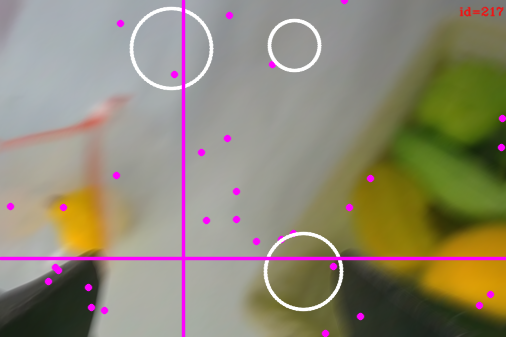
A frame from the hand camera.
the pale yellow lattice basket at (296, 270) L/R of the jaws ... right
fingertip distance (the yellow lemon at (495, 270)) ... 22.6 centimetres
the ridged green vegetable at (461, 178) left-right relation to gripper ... right
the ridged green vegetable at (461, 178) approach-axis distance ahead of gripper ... 13.9 centimetres
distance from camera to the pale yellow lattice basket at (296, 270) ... 35.7 centimetres
